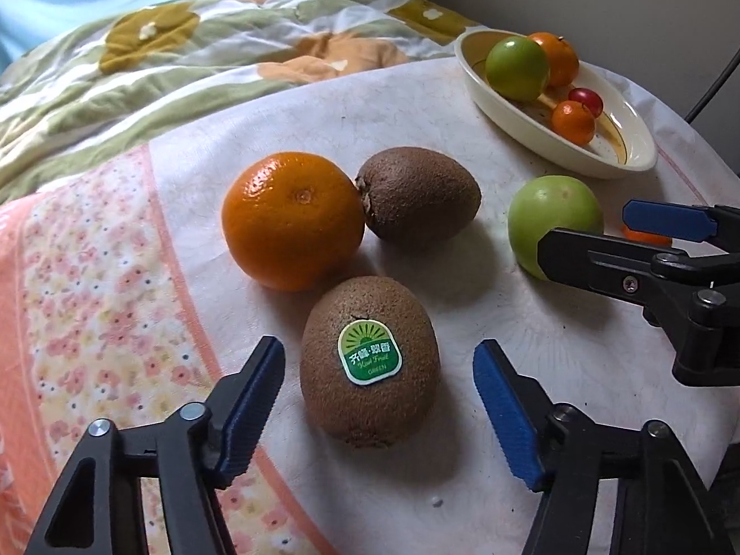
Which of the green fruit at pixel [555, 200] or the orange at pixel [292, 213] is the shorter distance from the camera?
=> the orange
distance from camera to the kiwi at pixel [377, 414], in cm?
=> ~9.6 centimetres
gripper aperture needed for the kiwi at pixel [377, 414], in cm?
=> ~4.5 centimetres
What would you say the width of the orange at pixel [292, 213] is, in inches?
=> ~2.1 inches
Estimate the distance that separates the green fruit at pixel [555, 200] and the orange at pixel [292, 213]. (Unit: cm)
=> ~11.3 centimetres
